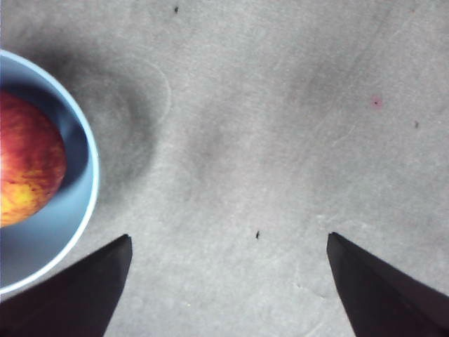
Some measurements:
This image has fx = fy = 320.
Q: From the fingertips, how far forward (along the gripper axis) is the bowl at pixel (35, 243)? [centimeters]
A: Along the tool axis, the bowl at pixel (35, 243) sits beyond the tool tip by 5.0 centimeters.
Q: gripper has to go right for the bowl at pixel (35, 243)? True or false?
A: false
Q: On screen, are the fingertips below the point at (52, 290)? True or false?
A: False.
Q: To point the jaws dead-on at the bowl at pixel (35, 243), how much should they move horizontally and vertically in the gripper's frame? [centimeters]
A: To line the gripper up with the bowl at pixel (35, 243) in its own frame, it should move 11.2 centimeters left and 3.4 centimeters down.
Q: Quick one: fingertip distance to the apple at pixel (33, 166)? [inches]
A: The Euclidean distance from the gripper fingertips to the apple at pixel (33, 166) is 4.0 inches.
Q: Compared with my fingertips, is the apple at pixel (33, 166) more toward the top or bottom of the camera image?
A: The apple at pixel (33, 166) is closer to the top edge than the fingertips.
